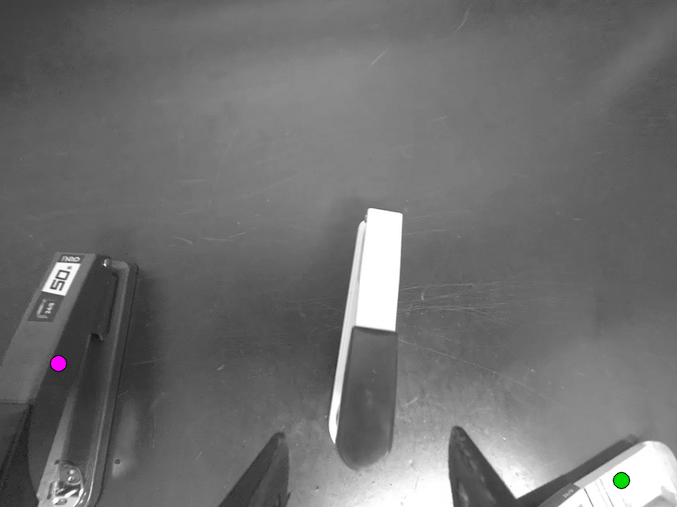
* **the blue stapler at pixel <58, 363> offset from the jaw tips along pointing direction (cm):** 5.7
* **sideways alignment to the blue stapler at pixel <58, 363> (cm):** 16.1 to the left
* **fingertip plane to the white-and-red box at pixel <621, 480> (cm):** 5.5
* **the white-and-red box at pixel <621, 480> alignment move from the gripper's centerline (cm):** 18.1 to the right / 12.8 down
